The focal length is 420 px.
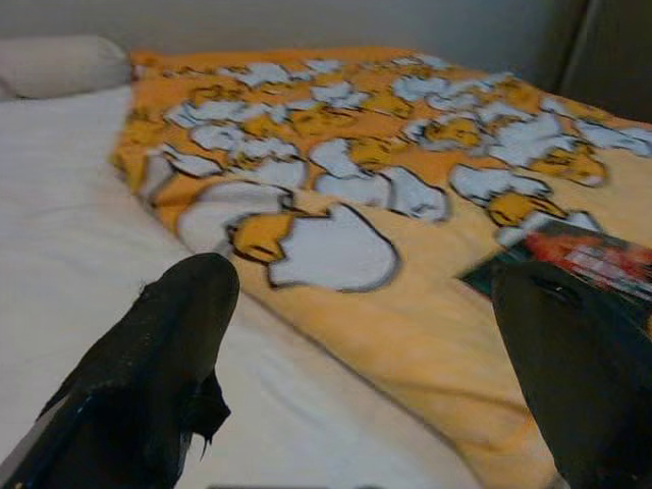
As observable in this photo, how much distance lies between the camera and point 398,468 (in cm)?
26.7

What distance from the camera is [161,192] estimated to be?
471mm

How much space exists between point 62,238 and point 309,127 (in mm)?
413

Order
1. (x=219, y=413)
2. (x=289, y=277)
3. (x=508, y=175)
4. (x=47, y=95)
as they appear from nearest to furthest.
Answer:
1. (x=219, y=413)
2. (x=289, y=277)
3. (x=508, y=175)
4. (x=47, y=95)

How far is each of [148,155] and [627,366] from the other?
0.51m

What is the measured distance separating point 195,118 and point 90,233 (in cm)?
34.2

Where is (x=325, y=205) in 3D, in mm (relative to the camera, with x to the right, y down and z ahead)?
(-4, -44, 439)

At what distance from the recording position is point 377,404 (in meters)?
0.30

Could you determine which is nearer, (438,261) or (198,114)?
(438,261)

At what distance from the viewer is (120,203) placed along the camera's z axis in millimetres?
522

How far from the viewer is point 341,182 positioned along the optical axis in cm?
54.3

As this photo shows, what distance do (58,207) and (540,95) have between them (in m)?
0.87

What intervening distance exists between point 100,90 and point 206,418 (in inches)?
39.45

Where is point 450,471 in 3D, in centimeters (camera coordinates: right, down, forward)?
(7.8, 14.3, 26.5)

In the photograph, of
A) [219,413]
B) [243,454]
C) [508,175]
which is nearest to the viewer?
[219,413]

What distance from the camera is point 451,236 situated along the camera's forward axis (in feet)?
1.41

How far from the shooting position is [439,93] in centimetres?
87.2

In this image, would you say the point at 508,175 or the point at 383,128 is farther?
the point at 383,128

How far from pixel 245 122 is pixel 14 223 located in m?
0.38

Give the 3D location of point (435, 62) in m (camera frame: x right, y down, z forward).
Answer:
(0.272, -0.474, 1.058)

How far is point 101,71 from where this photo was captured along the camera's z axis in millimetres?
884

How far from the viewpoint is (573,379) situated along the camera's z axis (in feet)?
0.23
